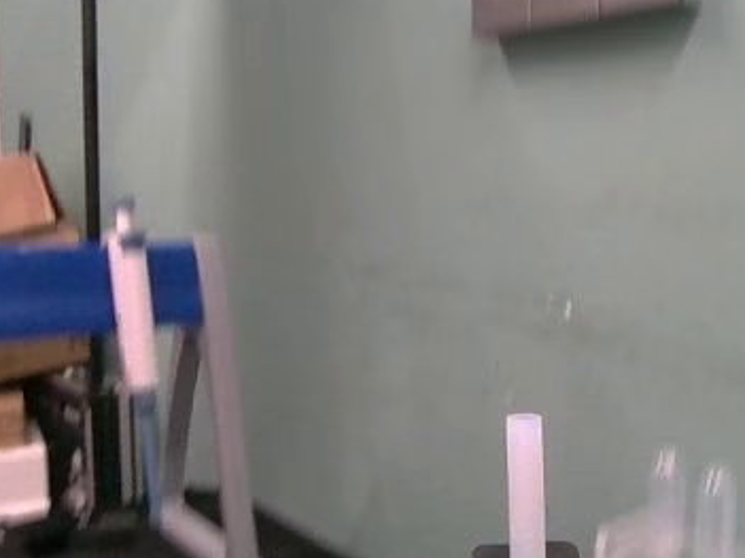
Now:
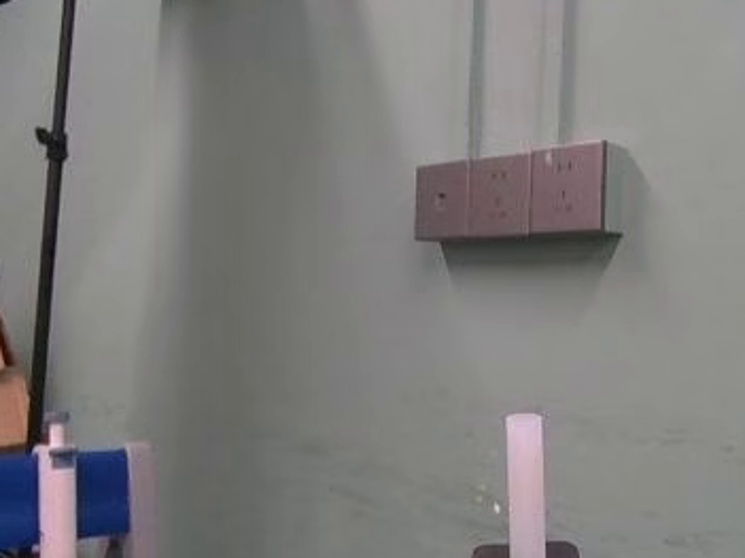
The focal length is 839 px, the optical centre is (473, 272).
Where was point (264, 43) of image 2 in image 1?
out of view
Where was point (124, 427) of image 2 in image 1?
hidden
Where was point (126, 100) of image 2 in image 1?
out of view
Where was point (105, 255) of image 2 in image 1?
[144, 98]
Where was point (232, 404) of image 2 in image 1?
[286, 233]
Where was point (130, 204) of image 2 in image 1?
[165, 42]
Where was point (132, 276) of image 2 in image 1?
[174, 117]
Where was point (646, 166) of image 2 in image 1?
out of view
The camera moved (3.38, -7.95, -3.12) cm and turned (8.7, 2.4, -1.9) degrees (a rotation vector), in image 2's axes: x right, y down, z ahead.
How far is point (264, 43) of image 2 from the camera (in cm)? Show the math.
In image 1: out of view, so can't triangulate
Depth ~ 127.9 cm
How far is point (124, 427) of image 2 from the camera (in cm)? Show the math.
In image 1: hidden, so can't triangulate
Depth ~ 152.8 cm
